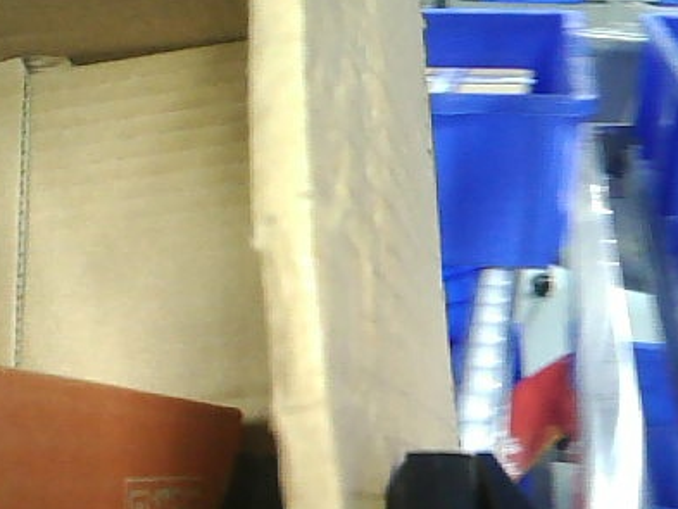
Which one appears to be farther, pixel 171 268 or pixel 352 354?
pixel 171 268

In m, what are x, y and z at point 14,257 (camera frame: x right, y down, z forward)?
(-0.119, 0.001, 0.321)

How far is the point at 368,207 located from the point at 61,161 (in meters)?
0.230

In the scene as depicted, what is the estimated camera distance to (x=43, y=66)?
303 millimetres

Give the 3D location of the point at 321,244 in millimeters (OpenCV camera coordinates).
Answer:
(-2, -1, 83)

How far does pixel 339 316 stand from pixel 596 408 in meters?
0.557

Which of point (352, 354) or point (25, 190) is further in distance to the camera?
point (25, 190)

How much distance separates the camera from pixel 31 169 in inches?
12.66

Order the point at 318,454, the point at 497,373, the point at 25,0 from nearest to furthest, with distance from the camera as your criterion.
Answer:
the point at 318,454
the point at 25,0
the point at 497,373

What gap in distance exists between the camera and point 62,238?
1.025ft

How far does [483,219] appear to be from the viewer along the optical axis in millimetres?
789

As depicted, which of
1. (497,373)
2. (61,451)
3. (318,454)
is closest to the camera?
(318,454)

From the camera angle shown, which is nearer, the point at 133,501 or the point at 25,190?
the point at 133,501

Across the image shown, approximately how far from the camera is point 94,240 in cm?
30.8

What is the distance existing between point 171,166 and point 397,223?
182 millimetres

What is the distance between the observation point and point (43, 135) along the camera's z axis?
12.50 inches

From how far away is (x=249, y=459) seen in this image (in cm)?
10.2

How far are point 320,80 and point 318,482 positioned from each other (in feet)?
0.138

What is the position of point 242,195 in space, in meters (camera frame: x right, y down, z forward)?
(-0.034, -0.021, 0.306)

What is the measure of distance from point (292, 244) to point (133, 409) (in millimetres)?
86

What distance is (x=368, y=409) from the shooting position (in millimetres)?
95

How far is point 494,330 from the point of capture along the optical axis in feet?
2.508
